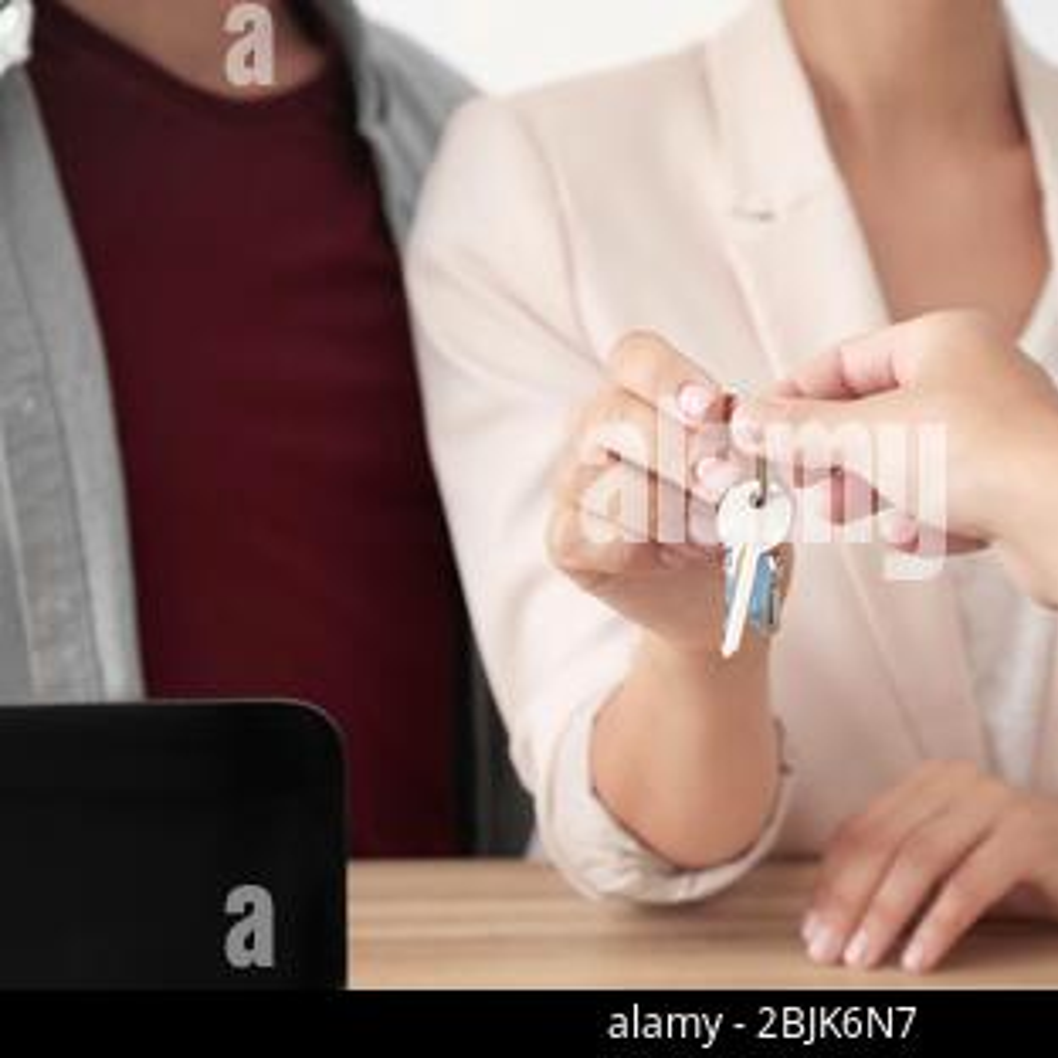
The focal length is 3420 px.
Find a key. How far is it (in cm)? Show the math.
Position in the image: (754, 554)
Edges: (730, 656), (761, 469)
Apparent size = sqrt((761 - 730)^2 + (656 - 469)^2) = 190 px
Real size ≈ 6.0 cm
Distance from the camera = focal length * real size / apparent size = 3420 * 6.0 / 190 = 108.0 cm
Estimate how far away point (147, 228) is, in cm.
142.0
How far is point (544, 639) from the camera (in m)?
1.358
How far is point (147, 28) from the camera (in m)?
1.428
